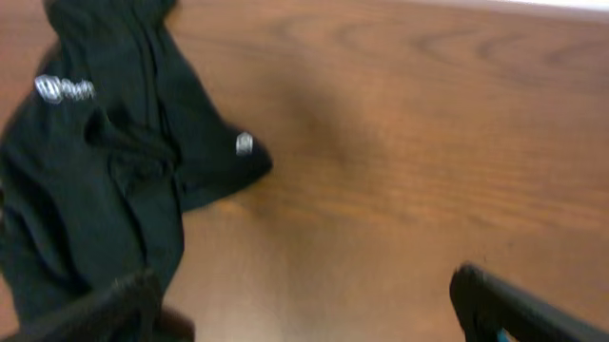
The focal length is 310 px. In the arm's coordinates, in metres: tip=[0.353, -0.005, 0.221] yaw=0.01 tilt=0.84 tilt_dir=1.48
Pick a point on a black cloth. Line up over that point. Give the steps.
Black cloth: pixel (124, 153)
Going straight down, the gripper lands at: (280, 289)
Offset right in the picture ≈ -0.163 m
Offset up in the picture ≈ 0.126 m
Picture right, in the arm's axes = (cos(yaw), sin(yaw)) = (cos(0.01), sin(0.01)) = (1.000, 0.010)
Picture up, in the arm's axes = (-sin(yaw), cos(yaw)) = (-0.010, 1.000)
Move = offset right * picture right + offset up * picture up = -0.163 * (1.000, 0.010) + 0.126 * (-0.010, 1.000) = (-0.164, 0.124) m
Goal = tip + move = (0.353, -0.005) + (-0.164, 0.124) = (0.189, 0.119) m
Length of the move = sqrt((-0.164)^2 + 0.124^2) = 0.206 m
Lined up already (within 0.02 m)? 0.206 >= 0.02, so no
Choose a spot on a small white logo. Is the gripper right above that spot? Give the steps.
Small white logo: pixel (53, 88)
Going straight down, the gripper lands at: (280, 289)
Offset right in the picture ≈ -0.256 m
Offset up in the picture ≈ 0.202 m
Picture right, in the arm's axes = (cos(yaw), sin(yaw)) = (cos(0.01), sin(0.01)) = (1.000, 0.010)
Picture up, in the arm's axes = (-sin(yaw), cos(yaw)) = (-0.010, 1.000)
Move = offset right * picture right + offset up * picture up = -0.256 * (1.000, 0.010) + 0.202 * (-0.010, 1.000) = (-0.258, 0.199) m
Goal = tip + move = (0.353, -0.005) + (-0.258, 0.199) = (0.095, 0.194) m
Length of the move = sqrt((-0.258)^2 + 0.199^2) = 0.326 m
Lined up (within 0.02 m)? 0.326 >= 0.02, so no
